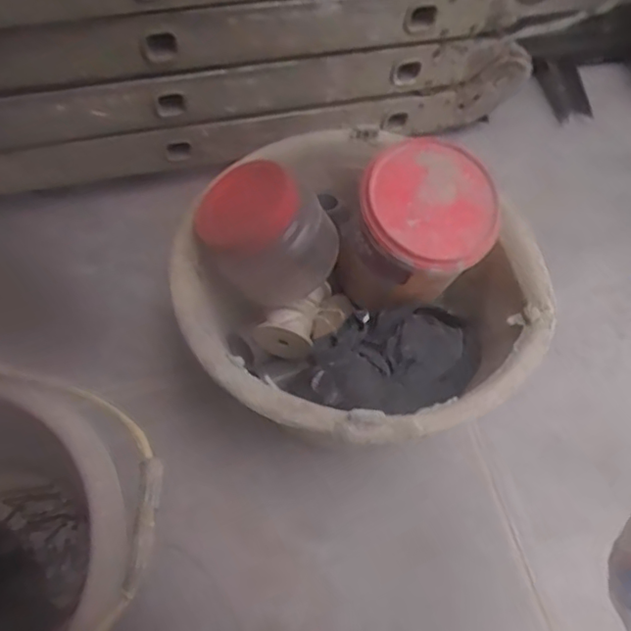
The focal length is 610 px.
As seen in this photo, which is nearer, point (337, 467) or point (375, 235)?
point (375, 235)

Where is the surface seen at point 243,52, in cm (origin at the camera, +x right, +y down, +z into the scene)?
(-7.1, -26.0, 60.3)

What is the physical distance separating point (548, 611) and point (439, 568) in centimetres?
10.4

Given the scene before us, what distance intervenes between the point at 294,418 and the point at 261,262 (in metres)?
0.129

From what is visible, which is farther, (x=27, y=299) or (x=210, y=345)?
(x=27, y=299)

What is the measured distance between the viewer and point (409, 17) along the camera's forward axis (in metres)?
0.622

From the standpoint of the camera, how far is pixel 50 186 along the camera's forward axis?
2.232 ft

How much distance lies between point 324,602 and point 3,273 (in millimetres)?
506

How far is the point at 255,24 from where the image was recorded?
0.584m

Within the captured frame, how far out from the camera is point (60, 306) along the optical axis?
2.384ft

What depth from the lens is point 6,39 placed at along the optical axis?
520 millimetres

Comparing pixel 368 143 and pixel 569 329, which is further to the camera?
pixel 569 329

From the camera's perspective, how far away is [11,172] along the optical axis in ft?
2.141

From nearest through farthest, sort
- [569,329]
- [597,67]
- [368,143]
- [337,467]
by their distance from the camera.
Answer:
[368,143]
[337,467]
[569,329]
[597,67]

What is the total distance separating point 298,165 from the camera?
542 mm

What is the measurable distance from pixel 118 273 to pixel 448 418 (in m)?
0.440

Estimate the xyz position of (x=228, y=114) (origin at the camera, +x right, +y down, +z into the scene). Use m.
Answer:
(-0.095, -0.220, 0.667)

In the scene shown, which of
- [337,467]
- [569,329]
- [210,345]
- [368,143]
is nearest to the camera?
[210,345]

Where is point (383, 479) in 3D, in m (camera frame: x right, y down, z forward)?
(0.066, 0.158, 0.592)

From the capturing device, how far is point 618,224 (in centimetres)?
78.1

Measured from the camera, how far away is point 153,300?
68.6 centimetres

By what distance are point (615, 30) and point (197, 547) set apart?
2.970 ft

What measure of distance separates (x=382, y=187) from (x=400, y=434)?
0.183m
